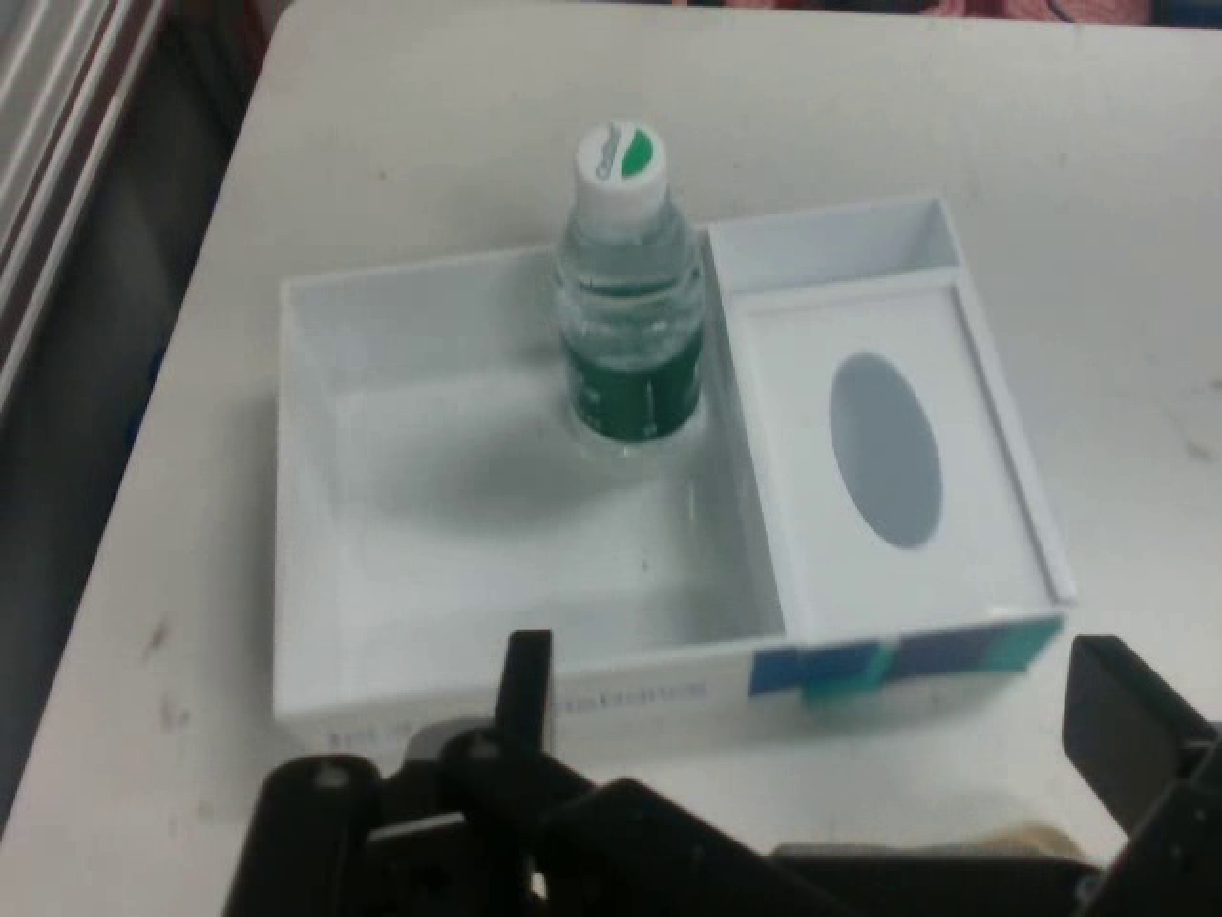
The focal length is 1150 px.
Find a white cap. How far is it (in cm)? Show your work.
Location: (621, 153)
Endpoints: (621, 121), (621, 234)
Size in pixels = 234 - 121 = 113 px
Actual size ≈ 3.9 cm
Depth = focal length * actual size / size in pixels = 1150 * 3.9 / 113 = 39.7 cm
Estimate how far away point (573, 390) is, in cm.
52.0
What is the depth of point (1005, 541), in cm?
44.8
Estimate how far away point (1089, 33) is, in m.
0.670
